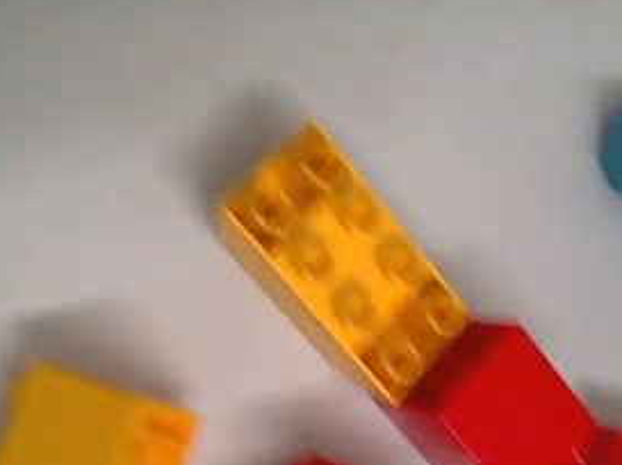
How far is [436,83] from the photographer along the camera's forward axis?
0.25 metres

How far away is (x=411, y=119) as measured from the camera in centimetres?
24.4

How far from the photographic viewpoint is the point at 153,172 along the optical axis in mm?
214

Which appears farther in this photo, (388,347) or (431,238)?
(431,238)

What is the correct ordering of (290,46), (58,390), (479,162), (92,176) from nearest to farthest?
(58,390)
(92,176)
(290,46)
(479,162)

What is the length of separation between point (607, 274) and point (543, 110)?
52 millimetres

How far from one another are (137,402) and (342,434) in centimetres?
7.0

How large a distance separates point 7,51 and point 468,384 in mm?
129

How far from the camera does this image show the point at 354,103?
0.24 m

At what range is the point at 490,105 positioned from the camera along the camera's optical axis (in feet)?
0.83

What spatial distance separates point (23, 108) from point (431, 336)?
11.0 centimetres

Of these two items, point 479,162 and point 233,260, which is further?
point 479,162

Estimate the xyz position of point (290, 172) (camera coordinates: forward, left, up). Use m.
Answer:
(0.209, 0.005, 0.013)

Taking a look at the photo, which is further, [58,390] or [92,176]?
[92,176]

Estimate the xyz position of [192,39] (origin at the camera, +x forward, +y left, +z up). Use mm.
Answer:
(220, 29, 46)

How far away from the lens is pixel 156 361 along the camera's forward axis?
21.2 centimetres

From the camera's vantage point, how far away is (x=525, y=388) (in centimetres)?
21.7

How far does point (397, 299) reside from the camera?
21.7 centimetres

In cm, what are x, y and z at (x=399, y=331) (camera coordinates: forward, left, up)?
(21.7, -2.1, -2.4)

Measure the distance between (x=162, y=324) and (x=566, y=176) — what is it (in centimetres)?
12.6

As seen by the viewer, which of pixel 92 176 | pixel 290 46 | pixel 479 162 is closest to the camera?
pixel 92 176

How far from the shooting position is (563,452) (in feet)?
0.73

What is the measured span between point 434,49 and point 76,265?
0.367 feet
